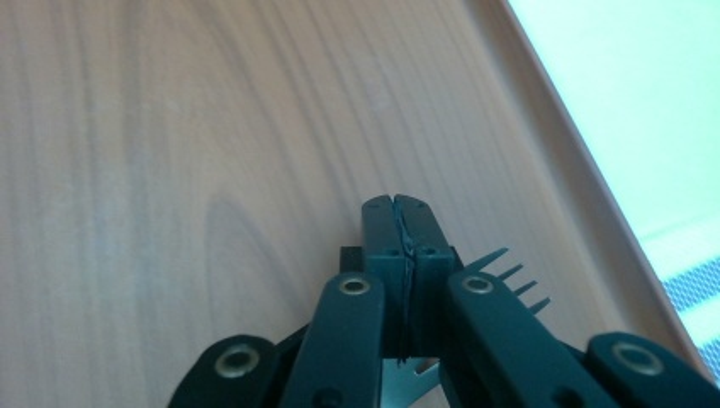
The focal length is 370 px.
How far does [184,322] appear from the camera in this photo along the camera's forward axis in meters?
0.103

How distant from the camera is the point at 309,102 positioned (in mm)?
128

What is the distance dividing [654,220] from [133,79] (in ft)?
0.628

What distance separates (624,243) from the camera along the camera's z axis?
0.384 feet

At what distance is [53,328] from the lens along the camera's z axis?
9.8 cm

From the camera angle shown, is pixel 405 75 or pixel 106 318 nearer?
pixel 106 318

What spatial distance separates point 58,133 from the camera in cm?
11.3

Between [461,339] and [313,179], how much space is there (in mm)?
72

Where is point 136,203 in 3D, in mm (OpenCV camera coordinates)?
(-67, 0, 110)

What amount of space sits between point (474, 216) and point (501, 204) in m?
0.011

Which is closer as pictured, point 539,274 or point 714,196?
point 539,274

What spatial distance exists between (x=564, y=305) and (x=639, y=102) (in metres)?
0.095

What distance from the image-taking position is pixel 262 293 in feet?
0.354

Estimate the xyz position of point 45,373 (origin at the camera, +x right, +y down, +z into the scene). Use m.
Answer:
(-0.081, 0.044, 0.095)

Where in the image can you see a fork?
[488,260]

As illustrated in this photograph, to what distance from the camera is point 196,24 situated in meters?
0.131

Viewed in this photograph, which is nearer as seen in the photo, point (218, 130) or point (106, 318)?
point (106, 318)

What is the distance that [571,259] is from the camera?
12.3cm
